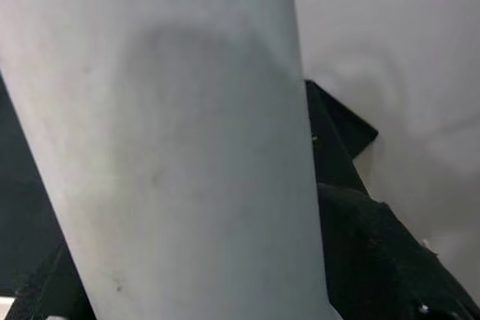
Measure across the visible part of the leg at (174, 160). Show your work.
True size ≈ 4.1 cm
Edges: (44, 184), (310, 136)
Apparent size = √((310 − 44)² + (184 − 136)²) = 270 px
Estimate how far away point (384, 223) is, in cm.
6.9
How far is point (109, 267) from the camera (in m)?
0.055
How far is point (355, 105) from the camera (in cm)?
43.4
